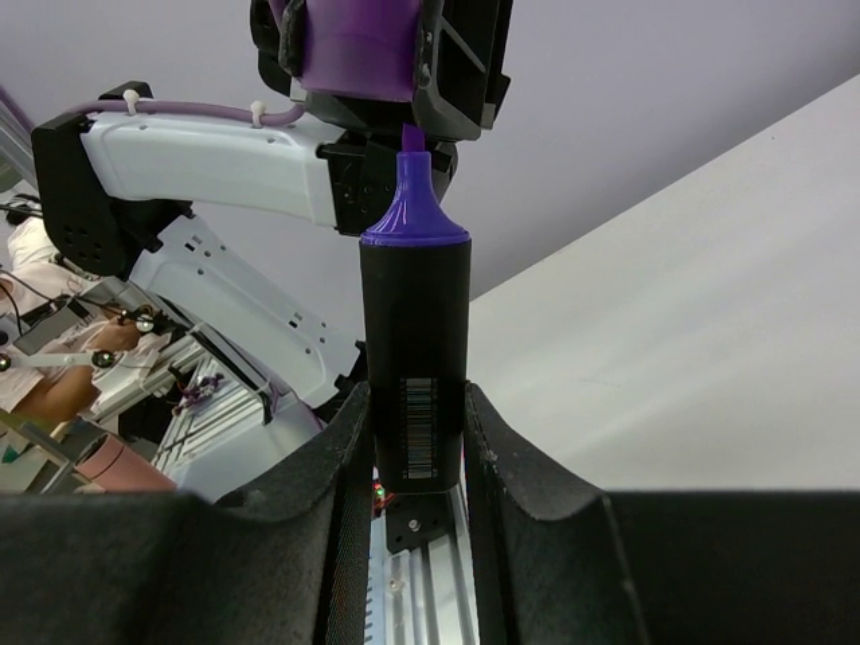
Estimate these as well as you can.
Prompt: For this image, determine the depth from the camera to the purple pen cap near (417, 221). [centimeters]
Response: 12.5 centimeters

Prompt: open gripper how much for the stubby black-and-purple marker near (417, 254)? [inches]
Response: 1.0 inches

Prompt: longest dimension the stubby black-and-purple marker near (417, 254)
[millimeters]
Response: 101 millimeters

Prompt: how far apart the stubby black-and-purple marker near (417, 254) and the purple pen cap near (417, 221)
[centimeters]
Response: 0.8 centimeters

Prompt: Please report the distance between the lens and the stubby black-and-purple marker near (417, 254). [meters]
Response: 0.126 meters

